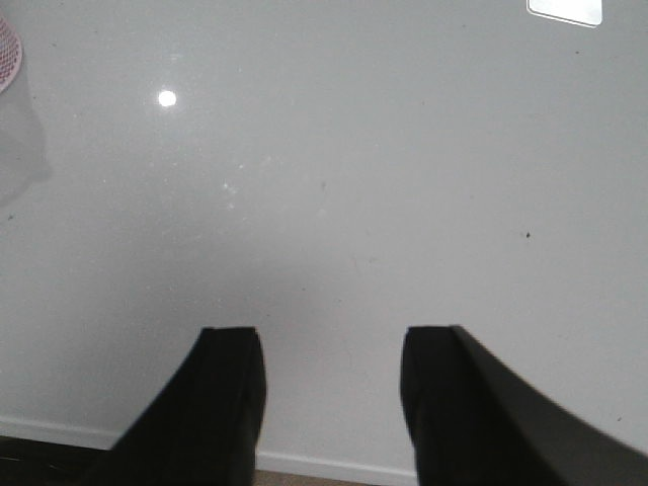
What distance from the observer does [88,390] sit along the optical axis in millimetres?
293

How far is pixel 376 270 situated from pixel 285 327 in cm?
7.2

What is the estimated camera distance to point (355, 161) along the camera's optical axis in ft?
1.183

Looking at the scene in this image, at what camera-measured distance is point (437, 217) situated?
0.355m

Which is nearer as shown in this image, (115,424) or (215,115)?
(115,424)

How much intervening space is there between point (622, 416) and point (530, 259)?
115 millimetres

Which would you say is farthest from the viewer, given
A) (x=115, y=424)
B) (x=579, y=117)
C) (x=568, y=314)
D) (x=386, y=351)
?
(x=579, y=117)

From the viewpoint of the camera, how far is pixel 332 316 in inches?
12.75

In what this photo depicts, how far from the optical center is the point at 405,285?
337 millimetres

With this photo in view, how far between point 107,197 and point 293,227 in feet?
0.403

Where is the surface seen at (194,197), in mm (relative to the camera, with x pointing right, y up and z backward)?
(-85, 23, -337)

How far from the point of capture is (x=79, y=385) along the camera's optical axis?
293mm

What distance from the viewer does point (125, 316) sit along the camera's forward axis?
308 millimetres

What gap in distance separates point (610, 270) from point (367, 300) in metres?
0.179

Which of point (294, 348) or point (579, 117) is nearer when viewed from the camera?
point (294, 348)

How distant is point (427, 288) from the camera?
338 mm

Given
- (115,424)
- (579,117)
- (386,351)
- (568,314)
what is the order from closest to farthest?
1. (115,424)
2. (386,351)
3. (568,314)
4. (579,117)

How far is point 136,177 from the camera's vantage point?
336mm

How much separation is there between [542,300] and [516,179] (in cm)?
9.0

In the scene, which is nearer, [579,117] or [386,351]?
[386,351]

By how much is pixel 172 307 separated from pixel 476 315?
0.652 ft

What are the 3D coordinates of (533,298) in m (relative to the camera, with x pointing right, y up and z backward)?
(0.146, -0.046, -0.345)

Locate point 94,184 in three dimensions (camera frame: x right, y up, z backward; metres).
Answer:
(-0.149, 0.031, -0.331)
